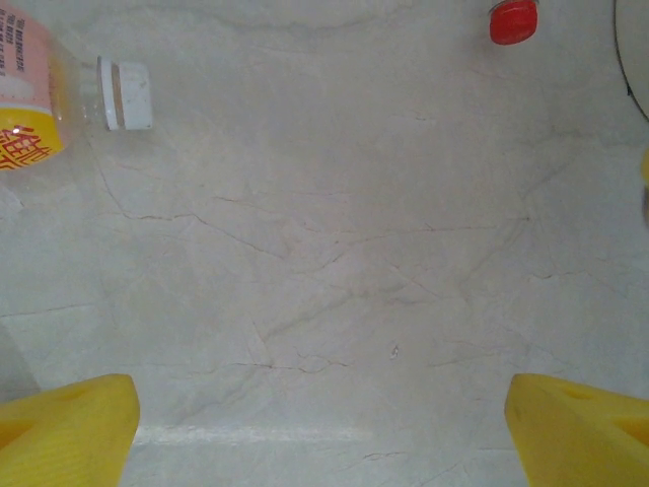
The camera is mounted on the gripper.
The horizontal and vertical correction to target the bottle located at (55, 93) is 11 cm to the left and 6 cm up.
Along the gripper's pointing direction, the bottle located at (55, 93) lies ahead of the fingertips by 10 cm.
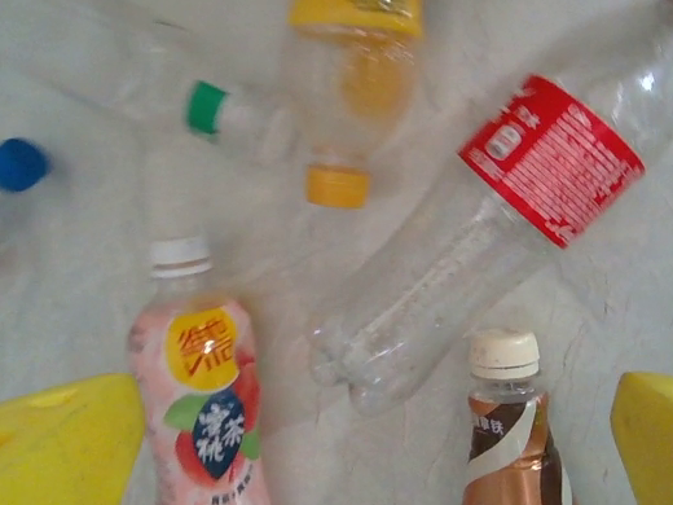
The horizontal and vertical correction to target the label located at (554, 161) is 7 cm to the right and 1 cm up.
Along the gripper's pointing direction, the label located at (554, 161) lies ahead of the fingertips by 11 cm.
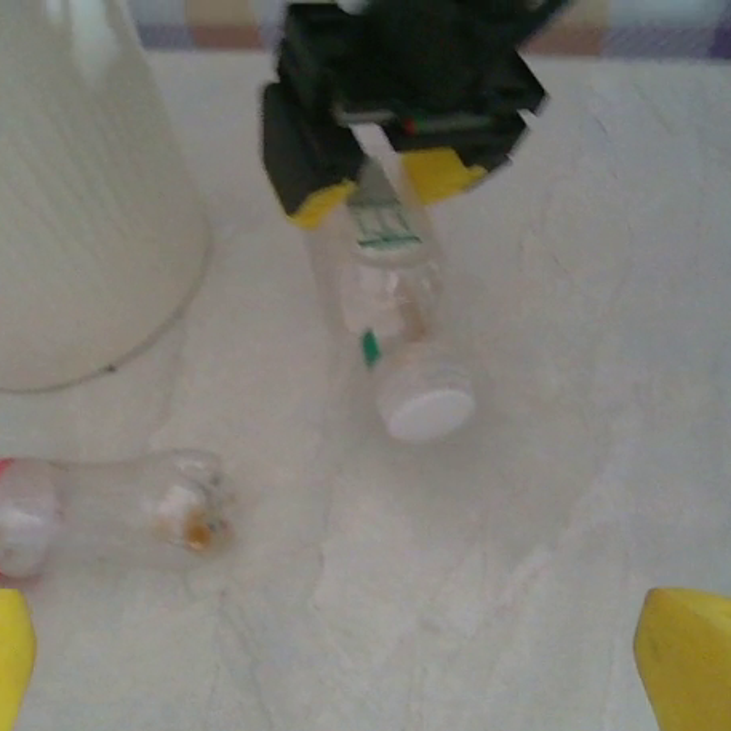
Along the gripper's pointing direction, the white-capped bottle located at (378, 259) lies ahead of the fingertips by 21 cm.
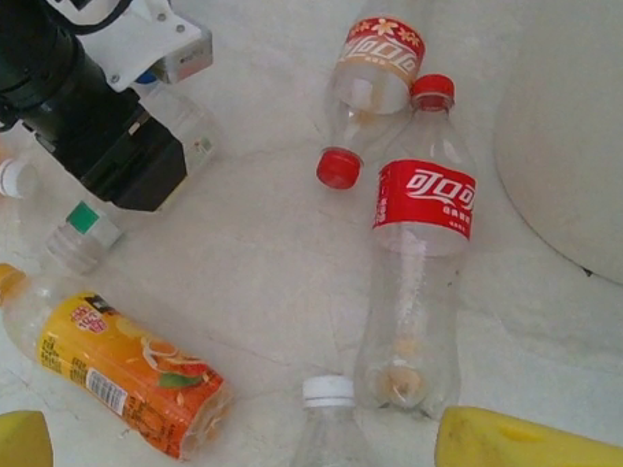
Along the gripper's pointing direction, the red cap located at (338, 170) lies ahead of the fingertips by 30 cm.
